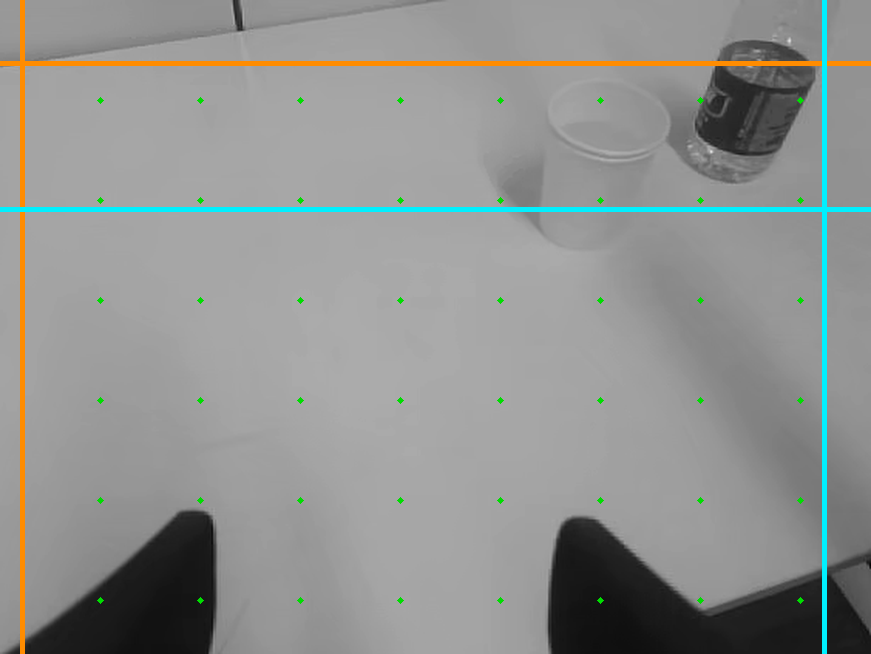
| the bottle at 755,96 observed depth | 19.1 in. |
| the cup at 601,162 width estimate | 2.4 in. |
